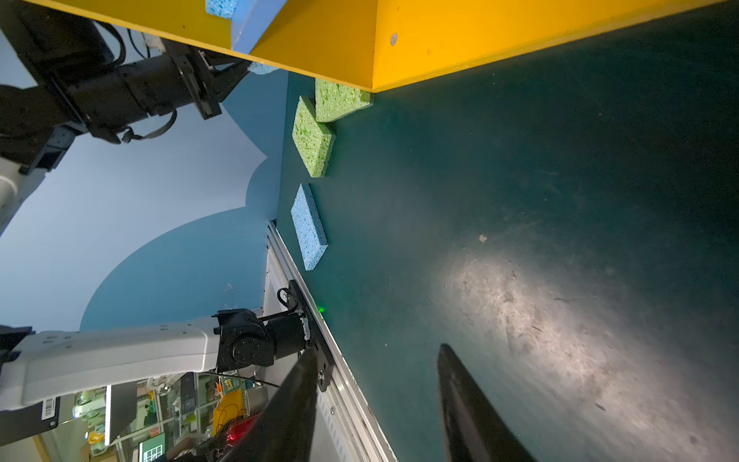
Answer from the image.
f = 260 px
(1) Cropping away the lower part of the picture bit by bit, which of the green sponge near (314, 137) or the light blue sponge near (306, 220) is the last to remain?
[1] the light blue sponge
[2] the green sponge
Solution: [2] the green sponge
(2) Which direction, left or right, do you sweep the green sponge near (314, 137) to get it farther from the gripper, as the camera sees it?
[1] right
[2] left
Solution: [2] left
